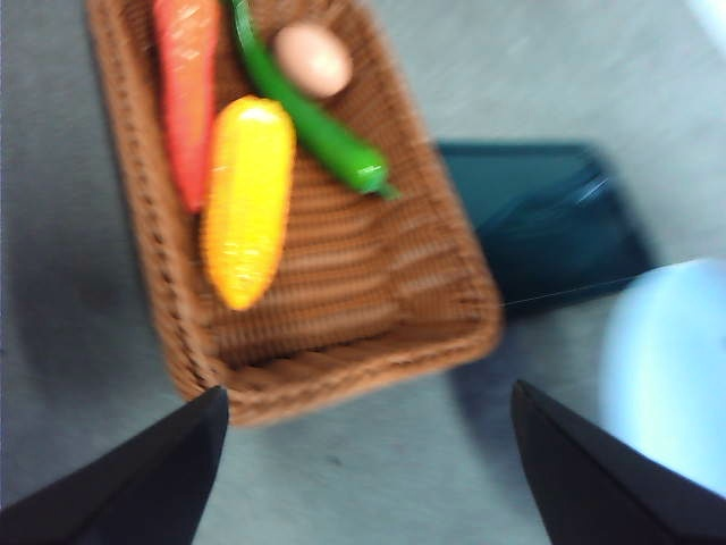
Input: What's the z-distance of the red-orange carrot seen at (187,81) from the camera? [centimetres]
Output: It's 31.3 centimetres away.
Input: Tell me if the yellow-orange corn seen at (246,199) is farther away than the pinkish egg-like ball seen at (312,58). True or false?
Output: false
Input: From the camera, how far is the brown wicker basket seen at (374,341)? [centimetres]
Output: Maybe 33.3 centimetres.
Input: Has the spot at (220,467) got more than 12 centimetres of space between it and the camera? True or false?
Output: true
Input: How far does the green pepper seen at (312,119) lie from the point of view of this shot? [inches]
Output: 14.3 inches, roughly.
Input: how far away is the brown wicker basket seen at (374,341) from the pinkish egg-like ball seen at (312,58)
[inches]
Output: I get 8.2 inches.
